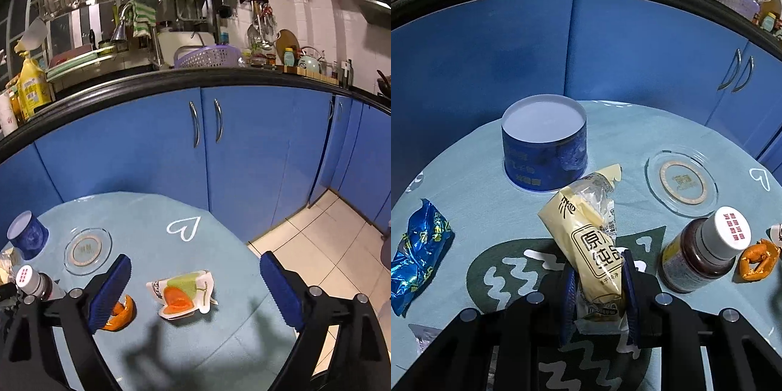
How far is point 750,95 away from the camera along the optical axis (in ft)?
1.412

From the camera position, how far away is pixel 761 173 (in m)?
0.249

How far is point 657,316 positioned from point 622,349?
0.272 feet

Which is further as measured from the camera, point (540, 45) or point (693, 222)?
point (540, 45)

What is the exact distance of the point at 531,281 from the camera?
14.4 cm

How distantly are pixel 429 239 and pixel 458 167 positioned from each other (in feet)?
0.295

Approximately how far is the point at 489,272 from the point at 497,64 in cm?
21.2

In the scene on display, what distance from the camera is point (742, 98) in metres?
0.434

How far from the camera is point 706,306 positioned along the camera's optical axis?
14.1cm

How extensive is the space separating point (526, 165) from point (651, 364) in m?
0.175

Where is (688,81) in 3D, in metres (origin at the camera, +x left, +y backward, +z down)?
(-0.181, -0.332, -0.211)

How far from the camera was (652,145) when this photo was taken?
240 millimetres

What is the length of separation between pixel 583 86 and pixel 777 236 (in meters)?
0.311

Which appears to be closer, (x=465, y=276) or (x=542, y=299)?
(x=542, y=299)

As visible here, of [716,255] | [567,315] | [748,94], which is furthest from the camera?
[748,94]

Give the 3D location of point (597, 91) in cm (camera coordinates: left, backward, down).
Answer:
(-1.5, -29.4, -15.0)

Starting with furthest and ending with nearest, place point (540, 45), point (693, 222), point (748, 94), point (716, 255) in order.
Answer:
point (748, 94) → point (540, 45) → point (693, 222) → point (716, 255)

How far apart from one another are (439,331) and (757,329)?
261 mm

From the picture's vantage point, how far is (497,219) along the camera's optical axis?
0.556 feet

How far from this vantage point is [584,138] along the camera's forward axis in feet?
0.592

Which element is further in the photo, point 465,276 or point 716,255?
point 465,276

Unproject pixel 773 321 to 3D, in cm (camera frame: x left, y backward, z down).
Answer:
(-17.9, -12.9, 12.1)

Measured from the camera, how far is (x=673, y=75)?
312 millimetres
